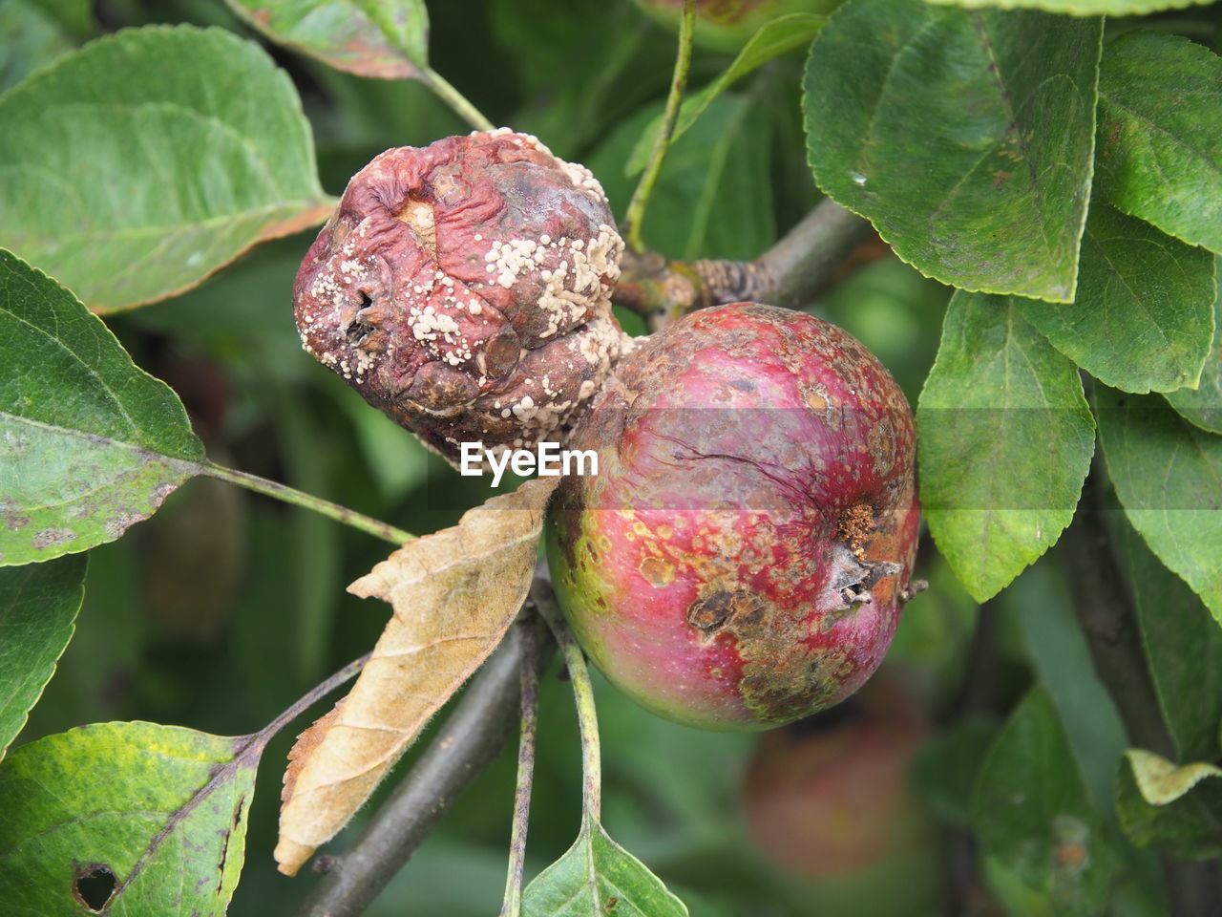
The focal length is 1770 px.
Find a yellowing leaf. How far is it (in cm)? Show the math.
Pixel: (410, 658)
Edge pixels: (279, 863), (550, 479)
Span in the image = sqrt((550 - 279)^2 + (863 - 479)^2) = 470 px
Physical span: about 7.3 cm
Depth = focal length * physical span / span in the image = 1770 * 7.3 / 470 = 27.5 cm
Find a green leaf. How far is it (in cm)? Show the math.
Pixel: (1000, 443)
Edge pixels: (998, 296), (998, 592)
Span in the image = 592 - 296 = 296 px
Physical span: about 4.8 cm
Depth = focal length * physical span / span in the image = 1770 * 4.8 / 296 = 28.7 cm
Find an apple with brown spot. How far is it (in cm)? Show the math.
Pixel: (738, 520)
Edge pixels: (702, 725), (779, 310)
Span in the image = sqrt((779 - 702)^2 + (725 - 310)^2) = 422 px
Physical span: about 6.6 cm
Depth = focal length * physical span / span in the image = 1770 * 6.6 / 422 = 27.7 cm
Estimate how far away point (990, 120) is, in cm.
30.1
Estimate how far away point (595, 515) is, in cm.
27.9
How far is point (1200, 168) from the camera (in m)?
0.28
